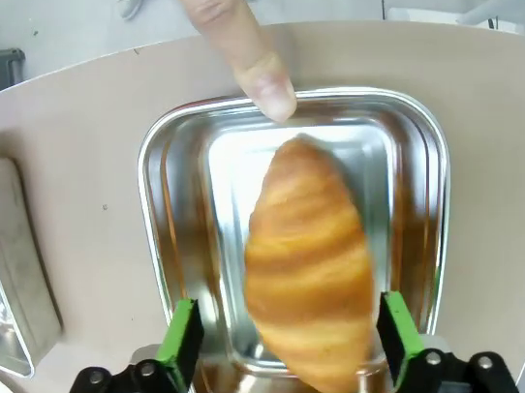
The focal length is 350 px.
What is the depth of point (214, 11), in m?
0.094
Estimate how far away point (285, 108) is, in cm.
12.3
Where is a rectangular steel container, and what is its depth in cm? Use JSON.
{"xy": [416, 146], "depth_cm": 14.5}
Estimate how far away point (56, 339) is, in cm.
24.2
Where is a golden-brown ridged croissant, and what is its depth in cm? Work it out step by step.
Pixel: (308, 274)
Edges: (245, 269), (373, 269)
Span in pixels = 373 - 245 = 128 px
Real span ≈ 5.8 cm
Distance from the camera = focal length × real span / span in pixels = 350 × 5.8 / 128 = 15.9 cm
